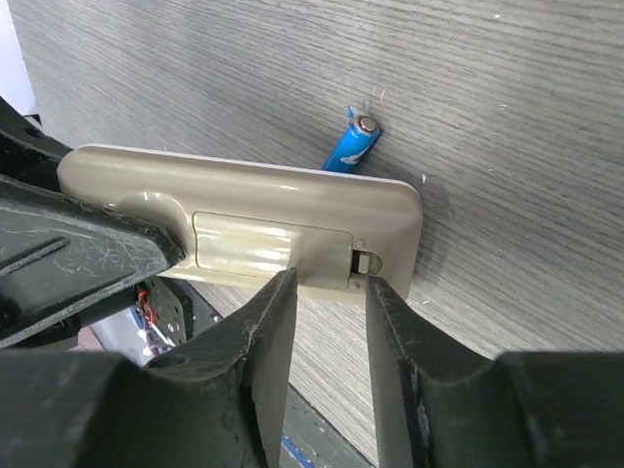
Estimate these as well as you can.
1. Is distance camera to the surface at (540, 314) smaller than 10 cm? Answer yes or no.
no
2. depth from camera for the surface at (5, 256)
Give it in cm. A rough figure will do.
16 cm or so.
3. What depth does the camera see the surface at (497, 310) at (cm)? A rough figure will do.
14 cm, roughly.
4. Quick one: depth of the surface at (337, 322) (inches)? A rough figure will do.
The surface at (337, 322) sits about 9 in away.
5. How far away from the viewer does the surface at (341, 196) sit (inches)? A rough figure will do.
Approximately 6 in.
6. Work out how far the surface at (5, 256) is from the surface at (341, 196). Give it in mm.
It's about 121 mm.
